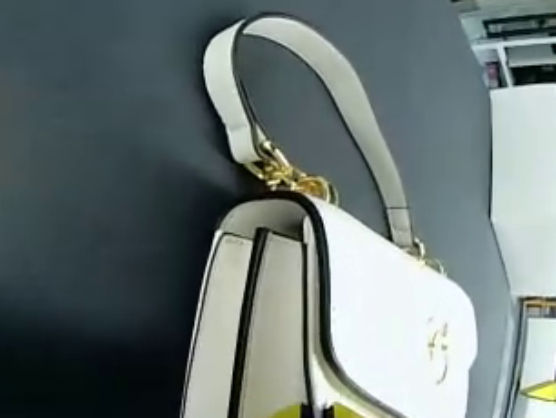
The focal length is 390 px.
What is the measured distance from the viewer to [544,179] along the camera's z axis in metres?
0.536

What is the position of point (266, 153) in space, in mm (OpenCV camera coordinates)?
(-5, -23, 159)

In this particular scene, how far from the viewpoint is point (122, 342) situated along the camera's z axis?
0.382 ft

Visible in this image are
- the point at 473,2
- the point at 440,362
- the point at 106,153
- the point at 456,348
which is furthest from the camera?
the point at 473,2

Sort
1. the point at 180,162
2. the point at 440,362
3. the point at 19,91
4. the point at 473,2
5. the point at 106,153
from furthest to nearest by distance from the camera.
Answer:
the point at 473,2
the point at 440,362
the point at 180,162
the point at 106,153
the point at 19,91

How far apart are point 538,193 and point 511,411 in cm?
99.3

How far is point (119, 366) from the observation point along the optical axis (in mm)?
114

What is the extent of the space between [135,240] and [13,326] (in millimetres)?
51

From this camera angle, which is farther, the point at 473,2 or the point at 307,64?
the point at 473,2

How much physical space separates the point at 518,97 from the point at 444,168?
0.443 meters

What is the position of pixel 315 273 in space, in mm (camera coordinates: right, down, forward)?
(11, 20, 116)

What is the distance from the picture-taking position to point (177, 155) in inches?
5.54

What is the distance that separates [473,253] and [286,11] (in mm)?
420

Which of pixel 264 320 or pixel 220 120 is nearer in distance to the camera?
pixel 264 320

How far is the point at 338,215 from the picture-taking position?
132 millimetres

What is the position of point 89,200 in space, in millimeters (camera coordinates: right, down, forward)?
(-60, -5, 114)

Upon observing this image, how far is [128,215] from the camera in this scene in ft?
0.406

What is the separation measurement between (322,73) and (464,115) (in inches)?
14.13

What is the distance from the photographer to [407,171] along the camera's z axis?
0.303 metres

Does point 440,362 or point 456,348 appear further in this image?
point 456,348

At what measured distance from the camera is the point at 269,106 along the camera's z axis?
18.2 cm

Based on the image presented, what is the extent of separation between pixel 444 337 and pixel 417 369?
0.131 ft

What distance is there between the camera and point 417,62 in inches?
13.60
